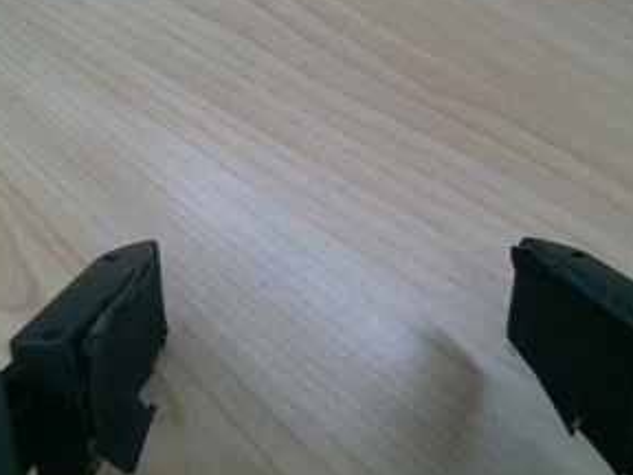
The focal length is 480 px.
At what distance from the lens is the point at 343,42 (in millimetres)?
160

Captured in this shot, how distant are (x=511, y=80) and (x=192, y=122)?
0.357 ft

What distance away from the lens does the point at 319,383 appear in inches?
4.19

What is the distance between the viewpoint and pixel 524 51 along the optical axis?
0.571 ft

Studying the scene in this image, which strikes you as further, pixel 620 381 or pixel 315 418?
pixel 315 418

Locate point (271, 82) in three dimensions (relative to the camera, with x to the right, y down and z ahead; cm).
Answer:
(-1.4, -4.8, 14.6)

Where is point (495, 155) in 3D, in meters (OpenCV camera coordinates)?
(0.055, -0.025, 0.148)

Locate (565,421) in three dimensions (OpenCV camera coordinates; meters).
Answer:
(0.041, 0.030, 0.080)

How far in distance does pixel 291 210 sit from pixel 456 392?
0.195 feet

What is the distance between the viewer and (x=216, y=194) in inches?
4.89

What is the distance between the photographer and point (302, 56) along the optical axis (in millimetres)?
154

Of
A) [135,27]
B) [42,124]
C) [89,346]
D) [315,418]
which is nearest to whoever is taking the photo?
[89,346]

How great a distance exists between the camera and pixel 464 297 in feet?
0.403

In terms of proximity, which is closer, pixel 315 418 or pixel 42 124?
pixel 315 418

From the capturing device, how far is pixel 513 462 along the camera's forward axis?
0.349ft

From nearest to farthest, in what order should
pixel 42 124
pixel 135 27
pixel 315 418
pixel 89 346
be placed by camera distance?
pixel 89 346, pixel 315 418, pixel 42 124, pixel 135 27

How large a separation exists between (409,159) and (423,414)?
0.071m

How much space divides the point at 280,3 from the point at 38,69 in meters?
0.081

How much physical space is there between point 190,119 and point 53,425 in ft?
0.308

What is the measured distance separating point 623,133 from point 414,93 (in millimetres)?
72

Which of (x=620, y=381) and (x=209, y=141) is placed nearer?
(x=620, y=381)

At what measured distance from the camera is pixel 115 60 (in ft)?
0.459

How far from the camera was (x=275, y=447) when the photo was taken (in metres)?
0.099
